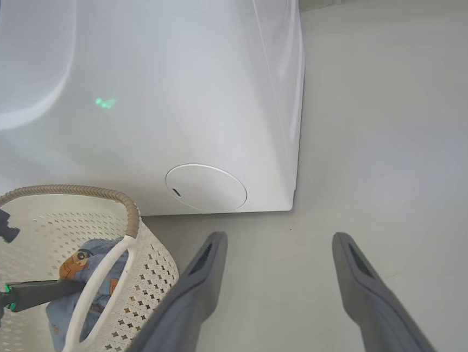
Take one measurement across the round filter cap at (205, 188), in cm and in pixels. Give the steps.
Physical span ≈ 10.6 cm
Endpoints: (166, 175), (245, 201)
Span in pixels = √((245 - 166)² + (201 - 175)²) = 83 px
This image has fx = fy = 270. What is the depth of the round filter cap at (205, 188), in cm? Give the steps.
Depth = focal length · physical span / span in pixels = 270 · 10.6 / 83 = 34.5 cm
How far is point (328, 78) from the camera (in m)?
0.552
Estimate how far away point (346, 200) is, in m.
0.381
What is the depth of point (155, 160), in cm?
30.3
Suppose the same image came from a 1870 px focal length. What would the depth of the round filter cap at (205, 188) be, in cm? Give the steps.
Depth = focal length · physical span / span in pixels = 1870 · 10.6 / 83 = 238.8 cm
